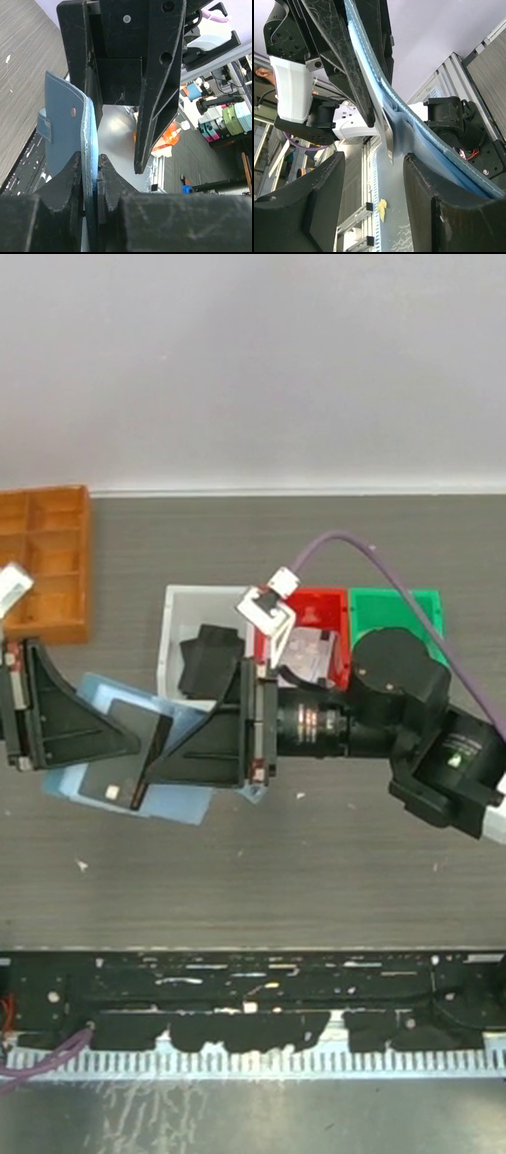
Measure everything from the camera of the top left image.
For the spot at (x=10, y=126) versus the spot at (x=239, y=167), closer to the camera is the spot at (x=10, y=126).
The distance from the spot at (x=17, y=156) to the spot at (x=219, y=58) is 56.3 cm.
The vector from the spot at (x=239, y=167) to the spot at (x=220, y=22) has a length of 664.2 cm.
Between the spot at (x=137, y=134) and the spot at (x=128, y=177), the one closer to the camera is the spot at (x=137, y=134).
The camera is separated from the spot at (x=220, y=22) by 44.0 cm.
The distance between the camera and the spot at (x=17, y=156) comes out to 48.4 cm.
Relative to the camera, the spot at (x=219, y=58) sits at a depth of 66.0 cm.
